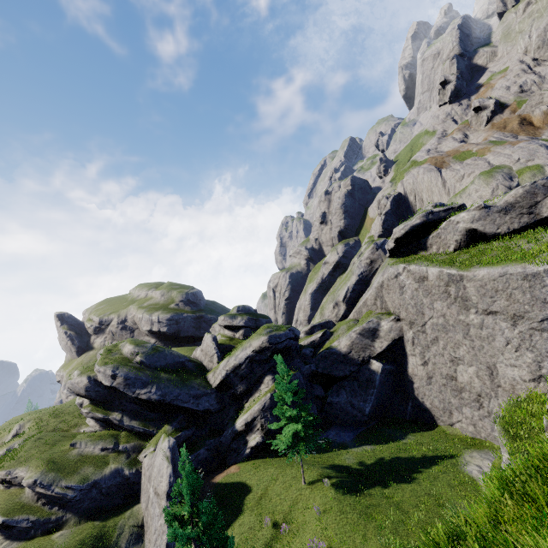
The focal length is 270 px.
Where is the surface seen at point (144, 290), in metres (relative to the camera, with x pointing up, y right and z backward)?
(-4.28, -33.23, -70.19)

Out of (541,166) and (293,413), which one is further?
(541,166)

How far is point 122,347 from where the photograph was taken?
35.0 metres

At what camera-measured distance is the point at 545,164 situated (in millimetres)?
38594

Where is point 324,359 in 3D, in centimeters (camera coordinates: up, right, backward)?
(-1063, 625, -3419)

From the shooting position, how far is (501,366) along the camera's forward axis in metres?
22.4

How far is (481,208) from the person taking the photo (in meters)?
28.9

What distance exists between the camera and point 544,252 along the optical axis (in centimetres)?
2077

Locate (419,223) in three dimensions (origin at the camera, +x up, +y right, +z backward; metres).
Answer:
(6.13, 17.57, -32.97)

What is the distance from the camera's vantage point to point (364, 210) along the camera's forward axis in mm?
78938

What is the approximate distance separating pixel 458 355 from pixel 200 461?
93.5 ft

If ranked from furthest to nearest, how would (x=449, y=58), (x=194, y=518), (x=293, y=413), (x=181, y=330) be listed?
1. (x=449, y=58)
2. (x=181, y=330)
3. (x=293, y=413)
4. (x=194, y=518)

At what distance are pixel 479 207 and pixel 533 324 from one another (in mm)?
14128

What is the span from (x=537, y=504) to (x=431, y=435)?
26.4 m

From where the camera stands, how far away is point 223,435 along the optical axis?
31219mm

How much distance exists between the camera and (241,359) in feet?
103

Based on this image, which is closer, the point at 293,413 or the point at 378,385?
the point at 293,413

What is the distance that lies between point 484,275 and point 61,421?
170ft

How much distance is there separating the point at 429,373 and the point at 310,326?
16.0m

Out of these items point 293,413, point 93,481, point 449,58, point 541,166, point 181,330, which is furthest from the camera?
point 449,58

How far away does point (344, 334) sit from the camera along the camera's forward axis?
35.7 m

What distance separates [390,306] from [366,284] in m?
12.9
